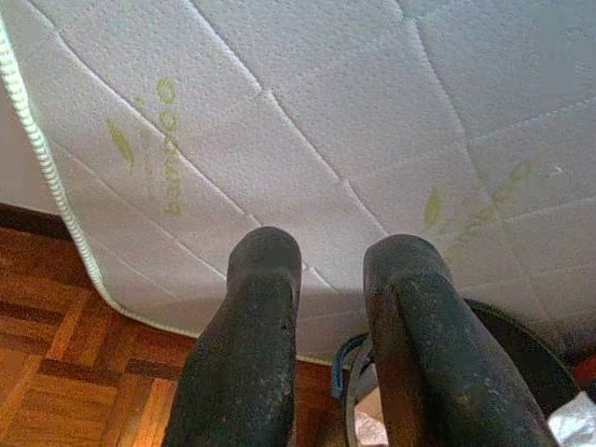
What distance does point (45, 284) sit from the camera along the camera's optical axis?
76.8cm

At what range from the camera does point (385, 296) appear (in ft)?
0.264

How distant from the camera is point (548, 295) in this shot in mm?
489

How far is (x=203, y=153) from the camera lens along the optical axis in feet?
1.257

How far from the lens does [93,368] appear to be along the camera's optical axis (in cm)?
70.3

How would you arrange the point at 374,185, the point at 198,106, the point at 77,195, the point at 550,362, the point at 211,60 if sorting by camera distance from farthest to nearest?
the point at 550,362
the point at 77,195
the point at 374,185
the point at 198,106
the point at 211,60

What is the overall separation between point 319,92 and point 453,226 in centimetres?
19.3

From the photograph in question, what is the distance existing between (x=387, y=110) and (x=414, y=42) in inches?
2.15

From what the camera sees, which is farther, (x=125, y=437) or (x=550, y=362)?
(x=125, y=437)

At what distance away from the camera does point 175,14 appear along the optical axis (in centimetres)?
28.4

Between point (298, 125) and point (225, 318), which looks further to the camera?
point (298, 125)

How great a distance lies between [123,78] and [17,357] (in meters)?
0.580

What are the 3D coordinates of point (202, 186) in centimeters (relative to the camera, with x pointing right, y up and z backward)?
(-9.1, 3.5, -42.0)

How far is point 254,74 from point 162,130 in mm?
104

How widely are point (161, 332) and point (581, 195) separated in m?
0.646

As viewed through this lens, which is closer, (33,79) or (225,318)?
(225,318)

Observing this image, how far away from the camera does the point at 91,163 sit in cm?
41.6

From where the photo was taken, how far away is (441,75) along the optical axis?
0.961 ft

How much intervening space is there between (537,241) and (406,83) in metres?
0.226

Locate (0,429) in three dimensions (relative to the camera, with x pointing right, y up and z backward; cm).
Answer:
(-43.1, -29.9, -63.3)

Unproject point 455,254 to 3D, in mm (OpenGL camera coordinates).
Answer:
(163, -33, -452)

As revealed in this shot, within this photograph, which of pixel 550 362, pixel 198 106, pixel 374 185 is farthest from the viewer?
pixel 550 362

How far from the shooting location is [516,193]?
37.1 cm
